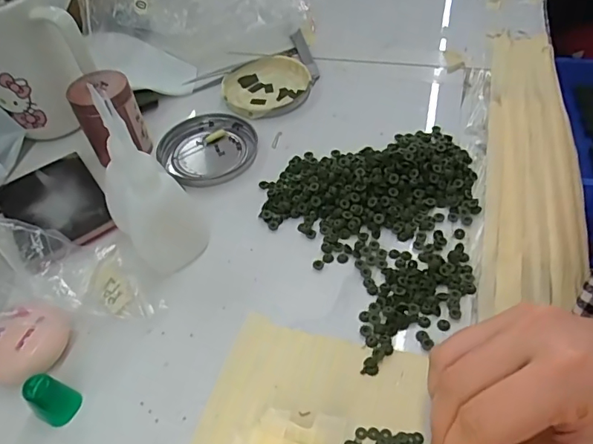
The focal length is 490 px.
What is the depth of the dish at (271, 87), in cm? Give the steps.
Edge pixels: (224, 101), (310, 72)
Real size ~ 8.2 cm
Size in the image = sqrt((310 - 224)**2 + (101 - 72)**2) = 91 px
Depth = focal length * real size / size in the image = 490 * 8.2 / 91 = 44.2 cm
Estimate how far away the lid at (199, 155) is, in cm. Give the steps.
Edge pixels: (155, 150), (257, 150)
Real size ~ 8.3 cm
Size in the image = 257 - 155 = 102 px
Depth = focal length * real size / size in the image = 490 * 8.3 / 102 = 39.9 cm
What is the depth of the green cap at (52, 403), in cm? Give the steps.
Edge pixels: (23, 383), (75, 414)
Real size ~ 3.2 cm
Size in the image = sqrt((75 - 23)**2 + (414 - 383)**2) = 61 px
Depth = focal length * real size / size in the image = 490 * 3.2 / 61 = 25.7 cm
